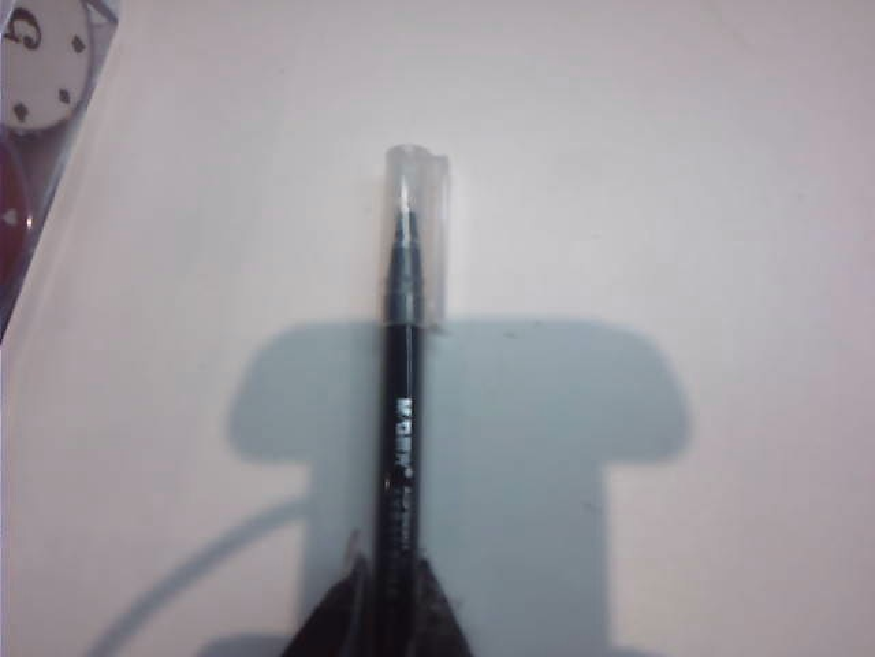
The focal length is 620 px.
### I want to know the distance between the gripper fingertips and the pen at (404, 356). (in cm)
3.7 centimeters

